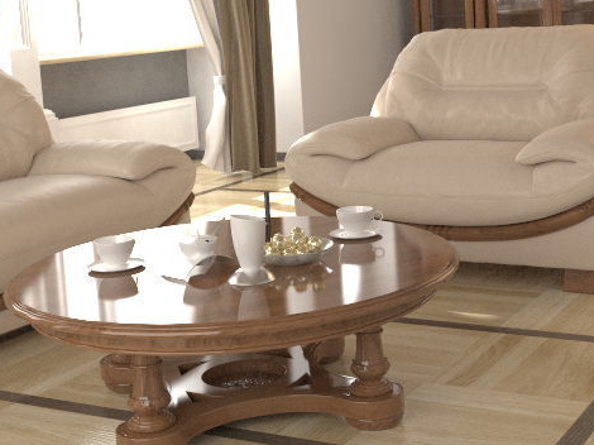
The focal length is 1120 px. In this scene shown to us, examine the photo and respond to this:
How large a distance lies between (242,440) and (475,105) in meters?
2.11

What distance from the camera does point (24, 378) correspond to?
3404mm

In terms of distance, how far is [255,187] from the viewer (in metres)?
6.46

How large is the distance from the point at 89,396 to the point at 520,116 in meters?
2.06

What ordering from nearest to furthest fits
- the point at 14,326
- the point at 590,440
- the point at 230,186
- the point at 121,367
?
the point at 590,440 → the point at 121,367 → the point at 14,326 → the point at 230,186

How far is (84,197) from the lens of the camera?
12.6 feet

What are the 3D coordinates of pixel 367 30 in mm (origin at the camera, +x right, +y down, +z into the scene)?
(501, -1372, 7953)

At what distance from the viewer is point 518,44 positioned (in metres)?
4.49

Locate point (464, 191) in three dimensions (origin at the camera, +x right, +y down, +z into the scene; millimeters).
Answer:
(598, -110, 3977)

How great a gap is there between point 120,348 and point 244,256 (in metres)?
0.38

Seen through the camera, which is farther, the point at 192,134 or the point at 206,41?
the point at 192,134

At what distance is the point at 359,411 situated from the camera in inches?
109

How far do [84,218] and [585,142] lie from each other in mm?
1709

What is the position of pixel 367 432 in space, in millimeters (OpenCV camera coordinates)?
(175, 516, 2795)

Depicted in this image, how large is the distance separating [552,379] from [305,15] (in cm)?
458

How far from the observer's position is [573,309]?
369cm

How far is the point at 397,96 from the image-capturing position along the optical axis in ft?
15.3

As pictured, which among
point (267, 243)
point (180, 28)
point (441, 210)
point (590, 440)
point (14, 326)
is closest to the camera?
point (590, 440)

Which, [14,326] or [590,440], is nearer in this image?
[590,440]

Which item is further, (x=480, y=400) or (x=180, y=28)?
(x=180, y=28)

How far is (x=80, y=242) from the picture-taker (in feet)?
12.4

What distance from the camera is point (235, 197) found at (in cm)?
617

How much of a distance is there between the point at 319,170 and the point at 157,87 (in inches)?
132
